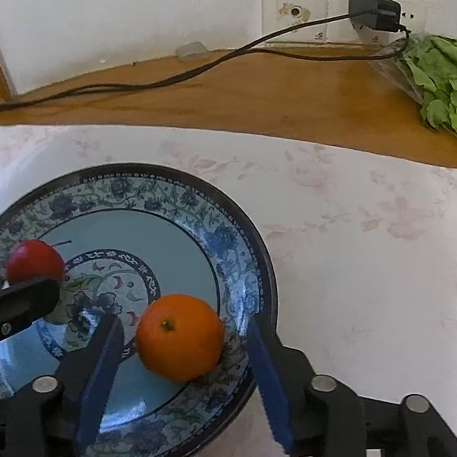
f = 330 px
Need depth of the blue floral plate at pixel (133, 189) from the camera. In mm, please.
197 mm
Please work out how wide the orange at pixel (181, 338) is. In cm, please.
3.4 cm
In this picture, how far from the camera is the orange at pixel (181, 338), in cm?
11.7 cm
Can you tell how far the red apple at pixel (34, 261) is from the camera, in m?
0.147 m
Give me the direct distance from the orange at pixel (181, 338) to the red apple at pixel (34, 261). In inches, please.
3.2 in
